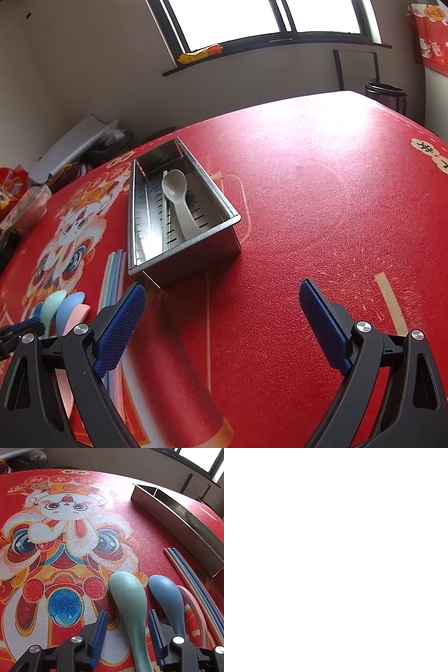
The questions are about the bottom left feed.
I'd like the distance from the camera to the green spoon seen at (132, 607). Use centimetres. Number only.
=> 12.4
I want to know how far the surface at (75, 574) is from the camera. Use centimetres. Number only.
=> 15.4
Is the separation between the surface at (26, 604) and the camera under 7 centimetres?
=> No
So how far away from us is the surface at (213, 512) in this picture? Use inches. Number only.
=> 24.1
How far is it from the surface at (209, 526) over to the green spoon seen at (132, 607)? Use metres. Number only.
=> 0.459
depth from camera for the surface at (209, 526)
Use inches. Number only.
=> 16.2
